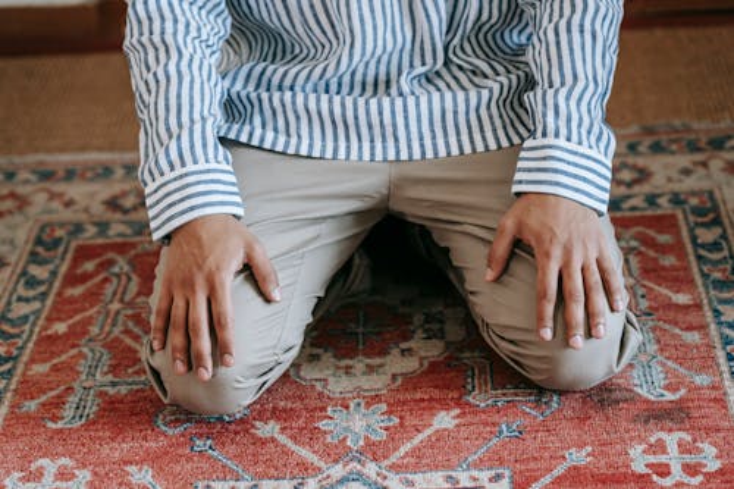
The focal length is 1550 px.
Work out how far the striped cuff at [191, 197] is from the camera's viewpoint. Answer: The striped cuff at [191, 197] sits 1.72 m from the camera.
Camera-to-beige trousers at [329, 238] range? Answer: Measured from the camera, the beige trousers at [329, 238] are 1.83 m away.
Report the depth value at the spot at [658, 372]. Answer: From the lens, the spot at [658, 372] is about 1.79 m away.
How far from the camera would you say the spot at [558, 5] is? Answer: The camera depth at the spot at [558, 5] is 1.76 m.
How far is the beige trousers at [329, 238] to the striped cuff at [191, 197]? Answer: Straight-line distance, the beige trousers at [329, 238] to the striped cuff at [191, 197]: 0.20 m.
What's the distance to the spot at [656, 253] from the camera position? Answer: From the lens, the spot at [656, 253] is about 2.01 m away.
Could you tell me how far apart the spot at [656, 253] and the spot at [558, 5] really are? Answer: The estimated distance from the spot at [558, 5] to the spot at [656, 253] is 0.41 m.
